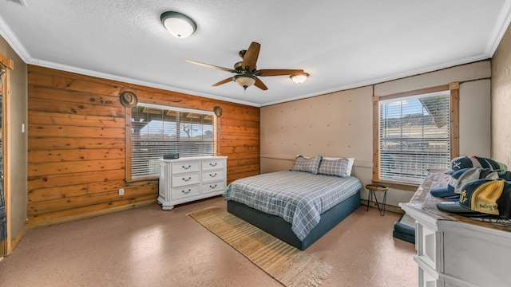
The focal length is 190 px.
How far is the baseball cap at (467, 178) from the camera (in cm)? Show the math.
Edges: (431, 195), (489, 170)
Actual span ≈ 35.4 cm
Apparent span = √((489 − 431)² + (195 − 170)²) = 63 px
Depth = focal length × actual span ÷ apparent span = 190 × 35.4 ÷ 63 = 106.8 cm
